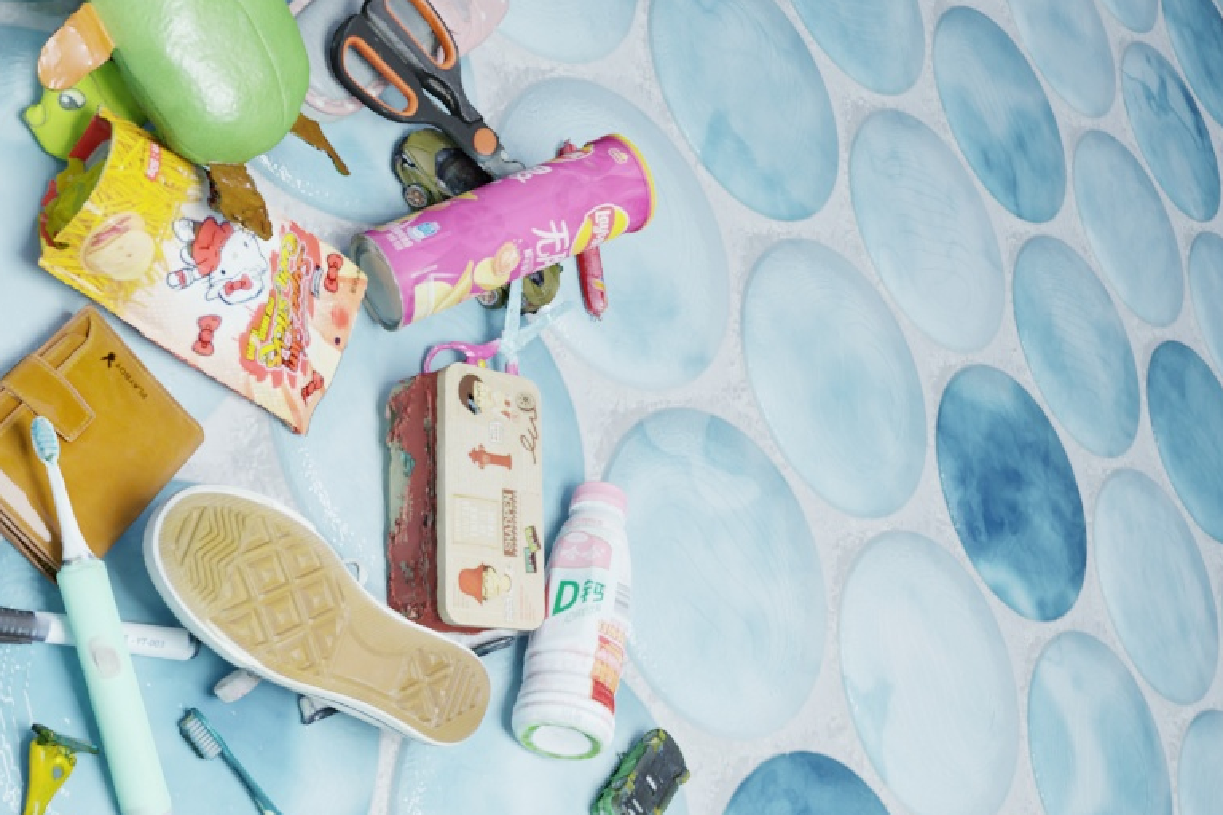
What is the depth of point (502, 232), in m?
0.96
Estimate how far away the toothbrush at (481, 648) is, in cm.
92.9
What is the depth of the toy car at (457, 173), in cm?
106.0
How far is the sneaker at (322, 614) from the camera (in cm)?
84.1
